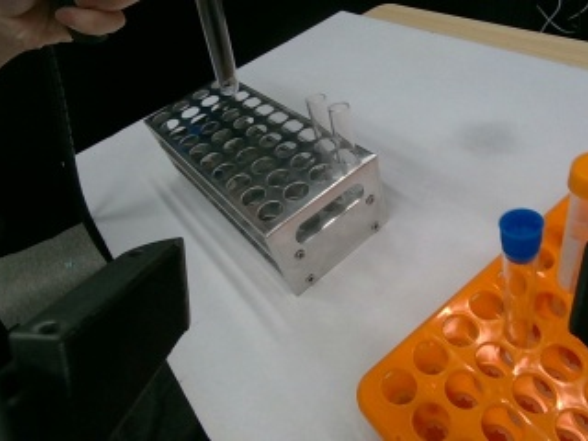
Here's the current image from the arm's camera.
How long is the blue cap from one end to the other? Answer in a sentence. Based on the photo, the length of the blue cap is estimated at 2.1 centimeters.
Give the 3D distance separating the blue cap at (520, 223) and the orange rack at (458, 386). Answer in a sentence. The orange rack at (458, 386) lies at a distance from the blue cap at (520, 223) of about 9.3 centimeters.
